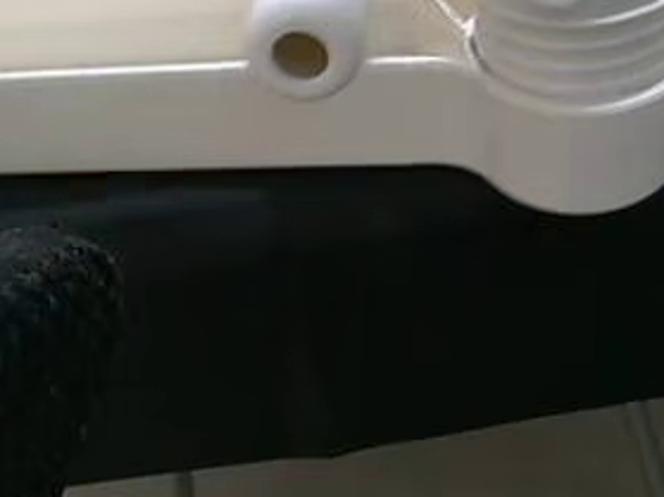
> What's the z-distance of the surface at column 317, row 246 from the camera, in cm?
27.4 centimetres
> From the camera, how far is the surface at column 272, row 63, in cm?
19.9 centimetres
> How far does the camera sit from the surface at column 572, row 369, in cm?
30.2 centimetres
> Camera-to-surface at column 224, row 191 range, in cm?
27.3 centimetres
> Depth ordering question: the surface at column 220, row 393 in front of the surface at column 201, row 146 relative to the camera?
No
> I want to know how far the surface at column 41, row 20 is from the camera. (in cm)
30.3 centimetres
